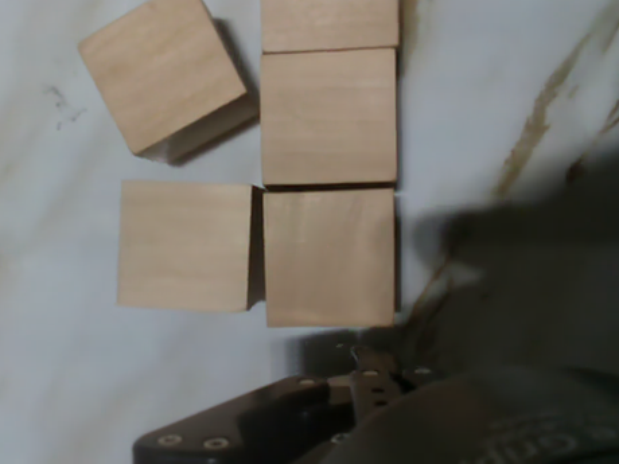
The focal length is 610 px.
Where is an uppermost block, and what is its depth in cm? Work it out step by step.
Location: (323, 14)
Endpoints: (263, 16), (397, 16)
Size in pixels = 397 − 263 = 134 px
True size ≈ 4.9 cm
Depth = focal length × true size ÷ size in pixels = 610 × 4.9 ÷ 134 = 22.3 cm
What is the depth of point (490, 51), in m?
0.262
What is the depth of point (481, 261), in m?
0.262
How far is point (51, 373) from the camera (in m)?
0.284
